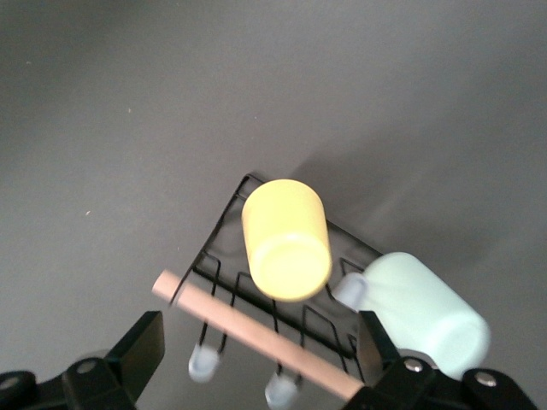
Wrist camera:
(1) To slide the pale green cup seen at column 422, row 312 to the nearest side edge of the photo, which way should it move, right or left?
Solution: Right
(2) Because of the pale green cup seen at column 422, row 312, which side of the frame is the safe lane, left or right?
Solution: Left
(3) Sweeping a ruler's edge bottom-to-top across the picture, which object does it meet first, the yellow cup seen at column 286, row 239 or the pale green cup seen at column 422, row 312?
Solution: The pale green cup
